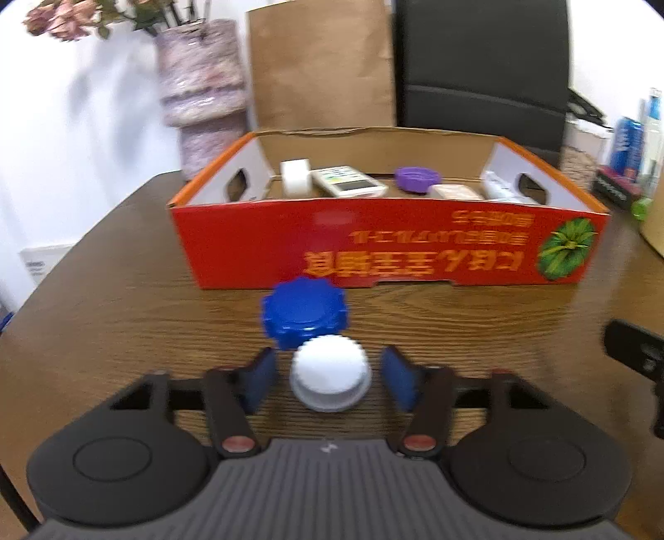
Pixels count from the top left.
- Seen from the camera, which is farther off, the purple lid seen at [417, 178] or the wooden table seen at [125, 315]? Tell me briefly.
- The purple lid.
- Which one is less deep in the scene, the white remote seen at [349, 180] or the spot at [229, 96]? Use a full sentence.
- The white remote seen at [349, 180] is closer to the camera.
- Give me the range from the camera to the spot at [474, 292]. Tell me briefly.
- Estimated at 0.211 m.
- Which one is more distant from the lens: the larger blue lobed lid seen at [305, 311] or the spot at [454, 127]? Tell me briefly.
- The spot at [454, 127] is farther.
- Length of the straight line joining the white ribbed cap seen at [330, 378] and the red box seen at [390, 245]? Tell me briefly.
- Straight line: 0.095 m.
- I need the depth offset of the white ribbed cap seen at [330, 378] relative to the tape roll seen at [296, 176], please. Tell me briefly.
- Close to -0.172 m.
